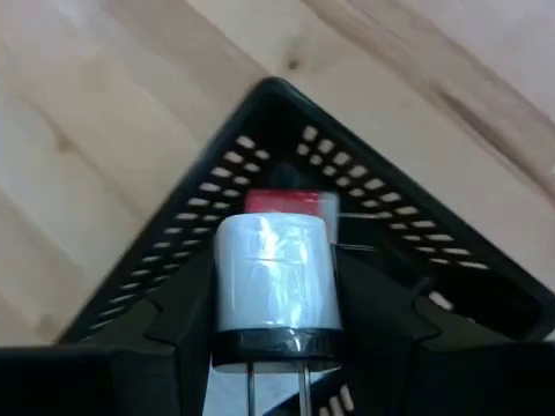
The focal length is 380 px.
Question: Give me the direct distance from the spot at (x=60, y=339) to the spot at (x=443, y=23). (Unit: centimetres)
Answer: 19.8

Question: Is the spot at (x=350, y=260) more remote from the camera than the spot at (x=504, y=88)? (Y/N)
Answer: N

Question: Which sits further from the lens, the spot at (x=60, y=339) or the spot at (x=443, y=23)?
Answer: spot at (x=443, y=23)

Question: How far is the spot at (x=147, y=392) from where the picture was taken? (Unit: centimetres)
Answer: 4.6

